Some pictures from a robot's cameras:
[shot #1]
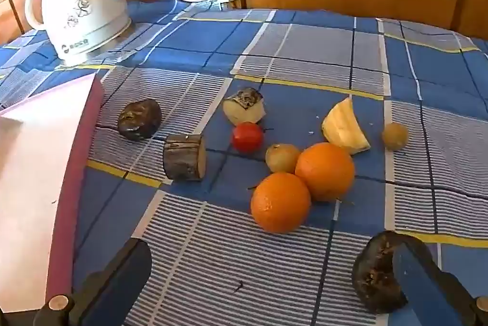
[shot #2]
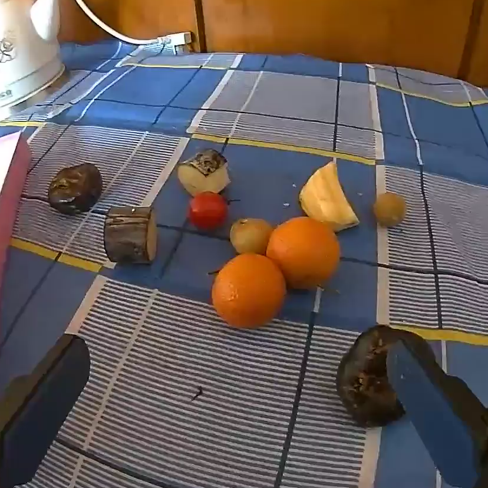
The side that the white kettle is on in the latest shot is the left.
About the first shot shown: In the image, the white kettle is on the left.
